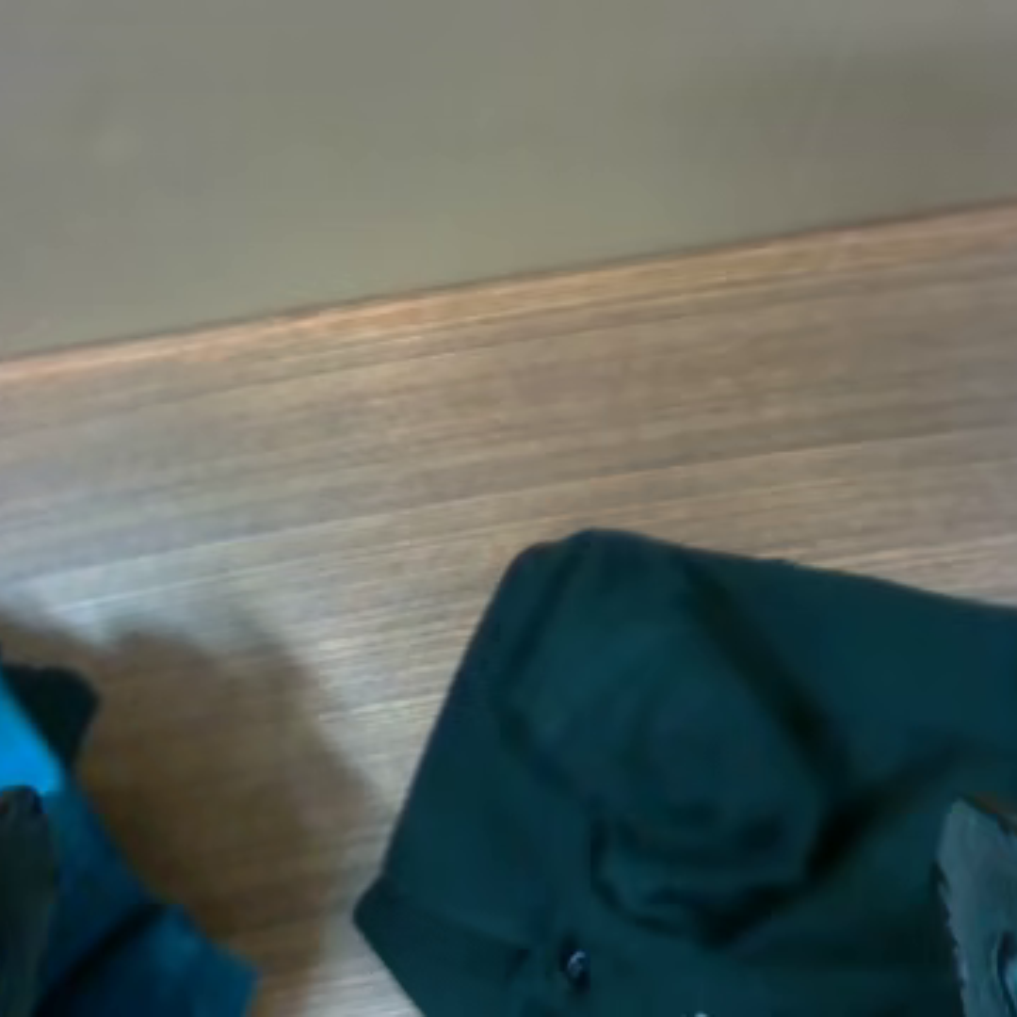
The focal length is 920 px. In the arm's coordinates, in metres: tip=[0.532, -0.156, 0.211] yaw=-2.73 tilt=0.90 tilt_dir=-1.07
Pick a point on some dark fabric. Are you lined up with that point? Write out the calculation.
Dark fabric: pixel (721, 724)
Spot straight below the gripper: (566, 900)
Gap right in the image ≈ 0.048 m
Gap up in the image ≈ 0.049 m
Image right, in the arm's axes = (cos(yaw), sin(yaw)) = (cos(-2.73), sin(-2.73)) = (-0.916, -0.400)
Image up, in the arm's axes = (-sin(yaw), cos(yaw)) = (0.400, -0.916)
Move = gap right × image right + gap up × image up = 0.048 × (-0.916, -0.400) + 0.049 × (0.400, -0.916) = (-0.024, -0.064) m
Goal = tip + move = (0.532, -0.156) + (-0.024, -0.064) = (0.508, -0.220) m
Distance to move = √((-0.024)² + (-0.064)²) = 0.068 m
Lined up (within 0.02 m)? 0.068 ≥ 0.02, so no
